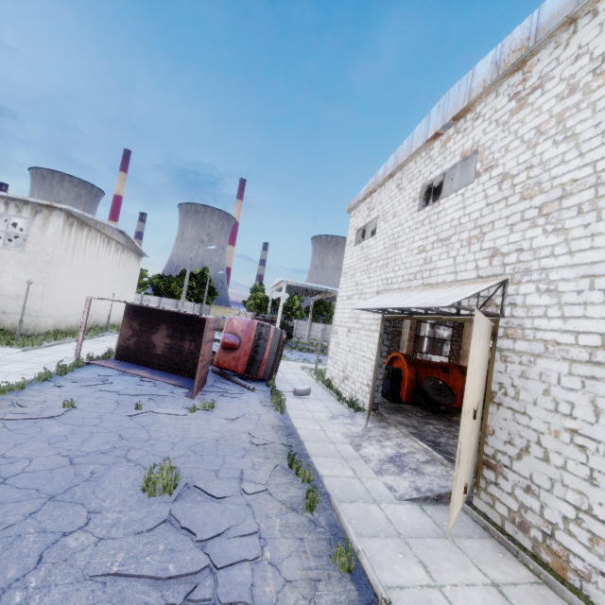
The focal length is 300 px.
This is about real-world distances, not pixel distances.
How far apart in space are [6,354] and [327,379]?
15.6m

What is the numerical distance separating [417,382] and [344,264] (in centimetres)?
814

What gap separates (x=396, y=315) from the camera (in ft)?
39.0

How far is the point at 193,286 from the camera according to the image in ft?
174

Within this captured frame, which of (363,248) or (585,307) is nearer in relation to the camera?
(585,307)

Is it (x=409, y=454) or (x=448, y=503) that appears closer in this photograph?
(x=448, y=503)

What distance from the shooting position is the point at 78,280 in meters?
21.7

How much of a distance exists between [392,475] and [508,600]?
3.33 m

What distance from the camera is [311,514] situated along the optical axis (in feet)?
18.7

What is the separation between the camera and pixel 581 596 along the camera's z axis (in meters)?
4.79

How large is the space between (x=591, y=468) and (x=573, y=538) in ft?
4.07

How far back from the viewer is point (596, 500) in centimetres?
486

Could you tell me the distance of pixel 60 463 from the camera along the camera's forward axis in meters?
6.03

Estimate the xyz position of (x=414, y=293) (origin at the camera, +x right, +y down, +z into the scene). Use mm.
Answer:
(3637, -292, 9820)

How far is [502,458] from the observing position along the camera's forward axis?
655cm

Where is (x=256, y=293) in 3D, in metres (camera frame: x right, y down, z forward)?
(-10.74, -2.10, 70.88)

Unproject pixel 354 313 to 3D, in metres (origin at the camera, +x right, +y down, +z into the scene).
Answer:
(2.78, 0.58, 16.03)

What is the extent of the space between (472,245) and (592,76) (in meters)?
3.97

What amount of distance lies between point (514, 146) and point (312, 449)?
9.68m

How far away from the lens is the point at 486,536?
19.4 ft

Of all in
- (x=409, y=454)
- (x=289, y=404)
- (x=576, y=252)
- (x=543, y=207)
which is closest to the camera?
(x=576, y=252)

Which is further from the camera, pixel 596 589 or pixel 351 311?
pixel 351 311

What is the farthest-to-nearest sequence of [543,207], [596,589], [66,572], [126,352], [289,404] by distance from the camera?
[126,352], [289,404], [543,207], [596,589], [66,572]
